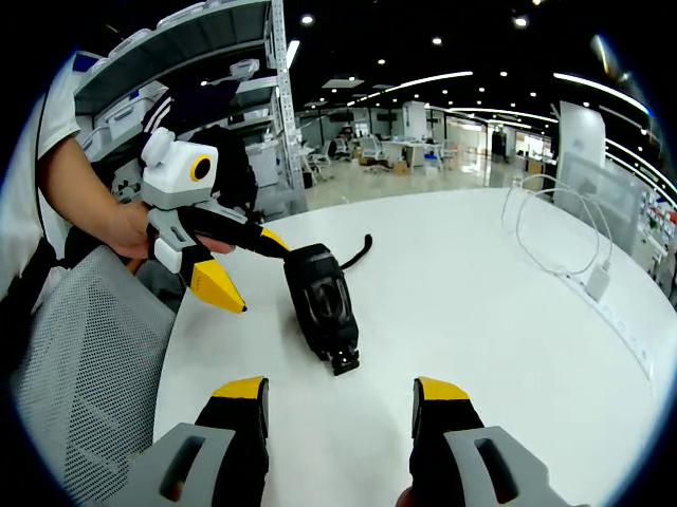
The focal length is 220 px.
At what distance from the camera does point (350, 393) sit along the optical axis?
0.16 metres

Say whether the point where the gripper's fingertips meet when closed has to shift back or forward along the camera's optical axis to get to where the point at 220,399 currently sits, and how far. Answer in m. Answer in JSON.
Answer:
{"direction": "back", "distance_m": 0.048}

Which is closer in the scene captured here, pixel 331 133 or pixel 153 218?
pixel 153 218

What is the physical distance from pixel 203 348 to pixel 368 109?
589.8 centimetres

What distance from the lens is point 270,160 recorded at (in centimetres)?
104.3

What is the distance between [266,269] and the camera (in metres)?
0.34

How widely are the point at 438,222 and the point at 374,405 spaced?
37.8cm

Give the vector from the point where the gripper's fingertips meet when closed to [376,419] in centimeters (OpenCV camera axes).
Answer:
(2.3, 5.4, 1.7)

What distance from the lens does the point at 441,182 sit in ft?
11.29

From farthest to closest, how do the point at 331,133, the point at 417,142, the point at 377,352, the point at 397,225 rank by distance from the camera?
the point at 331,133, the point at 417,142, the point at 397,225, the point at 377,352

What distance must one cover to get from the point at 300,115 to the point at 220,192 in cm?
489.8

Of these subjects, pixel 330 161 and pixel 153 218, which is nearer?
pixel 153 218

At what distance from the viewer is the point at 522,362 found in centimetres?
15.2

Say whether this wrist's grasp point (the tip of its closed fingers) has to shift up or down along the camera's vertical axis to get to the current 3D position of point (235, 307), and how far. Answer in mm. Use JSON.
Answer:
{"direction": "up", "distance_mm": 34}

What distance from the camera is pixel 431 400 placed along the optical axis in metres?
0.08

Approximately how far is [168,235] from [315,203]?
3.03 meters

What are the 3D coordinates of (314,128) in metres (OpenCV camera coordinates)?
(-0.641, -3.383, 4.614)

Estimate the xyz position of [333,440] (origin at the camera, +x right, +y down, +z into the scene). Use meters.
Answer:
(-0.006, 0.128, 0.130)

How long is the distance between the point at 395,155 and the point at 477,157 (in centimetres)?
207.3

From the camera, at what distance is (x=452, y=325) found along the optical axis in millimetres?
208

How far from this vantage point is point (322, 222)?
1.551 feet

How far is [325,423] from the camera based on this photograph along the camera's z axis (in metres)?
0.14

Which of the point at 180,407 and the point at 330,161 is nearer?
the point at 180,407

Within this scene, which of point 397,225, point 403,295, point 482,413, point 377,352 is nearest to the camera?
point 482,413

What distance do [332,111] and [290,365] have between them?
579.8 cm

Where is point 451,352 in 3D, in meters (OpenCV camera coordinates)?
(0.103, 0.079, 0.183)

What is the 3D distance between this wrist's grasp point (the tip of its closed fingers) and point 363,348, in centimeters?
7.9
